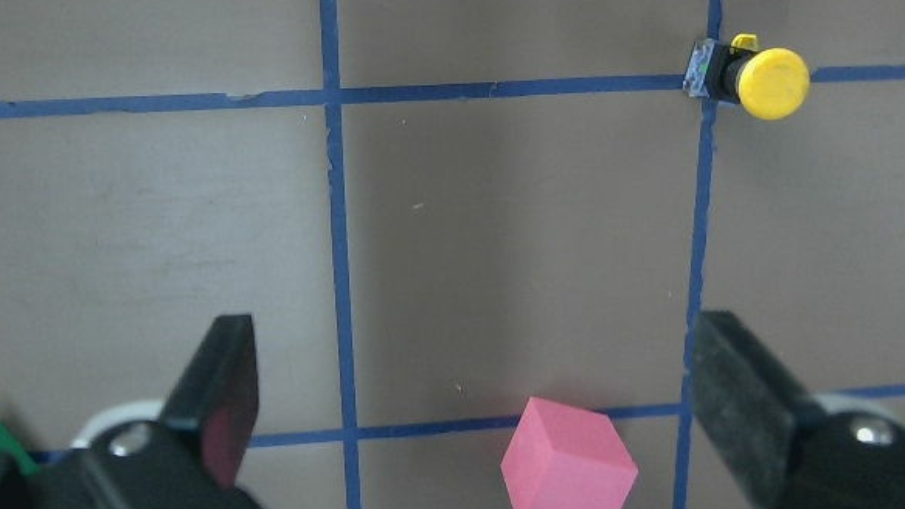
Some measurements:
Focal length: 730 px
the pink cube at (568, 470) approach depth from the jaw tips = 25.3 cm
horizontal and vertical end effector correction for the pink cube at (568, 470) = Right by 7.4 cm, down by 21.5 cm
